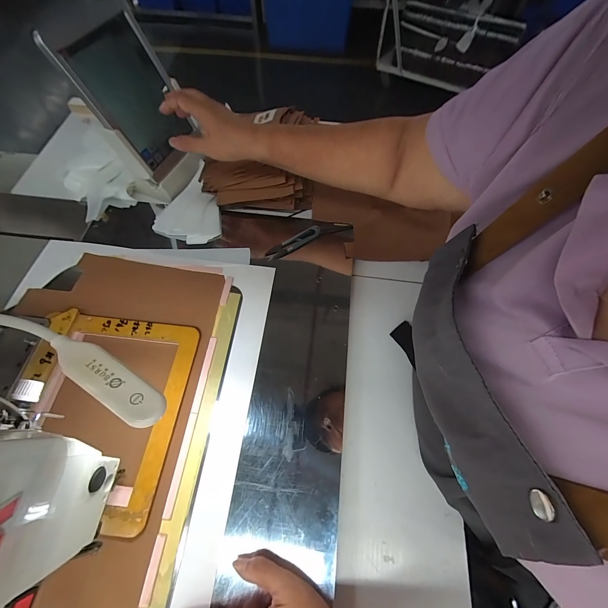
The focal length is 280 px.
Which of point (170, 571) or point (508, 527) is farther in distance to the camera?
point (170, 571)

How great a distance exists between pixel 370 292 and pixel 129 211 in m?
0.445

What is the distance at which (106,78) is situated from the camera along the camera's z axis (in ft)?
1.497

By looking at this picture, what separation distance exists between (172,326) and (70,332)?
0.136 m

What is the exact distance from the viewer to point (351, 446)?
1.204 ft

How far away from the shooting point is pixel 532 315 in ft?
0.595

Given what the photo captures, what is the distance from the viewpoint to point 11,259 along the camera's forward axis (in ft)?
1.515

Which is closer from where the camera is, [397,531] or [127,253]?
[397,531]

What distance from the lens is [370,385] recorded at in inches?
15.52

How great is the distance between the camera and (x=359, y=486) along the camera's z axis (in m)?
0.351

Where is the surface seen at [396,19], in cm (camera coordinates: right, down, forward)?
(65.2, -201.3, 200.4)

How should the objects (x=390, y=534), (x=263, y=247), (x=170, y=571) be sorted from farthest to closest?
(x=263, y=247) → (x=390, y=534) → (x=170, y=571)

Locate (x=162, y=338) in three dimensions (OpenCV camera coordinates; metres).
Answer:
(-0.197, 0.048, 0.395)

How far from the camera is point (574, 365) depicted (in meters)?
0.156

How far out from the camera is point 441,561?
1.043 feet

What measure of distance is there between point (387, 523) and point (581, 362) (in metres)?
0.297

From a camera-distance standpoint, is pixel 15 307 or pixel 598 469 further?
pixel 15 307

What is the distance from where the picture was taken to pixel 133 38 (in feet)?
1.354

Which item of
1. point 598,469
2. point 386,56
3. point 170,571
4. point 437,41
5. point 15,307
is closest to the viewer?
point 598,469

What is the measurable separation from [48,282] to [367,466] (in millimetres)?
533

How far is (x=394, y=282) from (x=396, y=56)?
7.563 ft

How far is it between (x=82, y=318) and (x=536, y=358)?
509 millimetres

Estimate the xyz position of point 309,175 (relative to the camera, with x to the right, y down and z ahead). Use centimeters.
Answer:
(0.8, -19.1, 42.0)
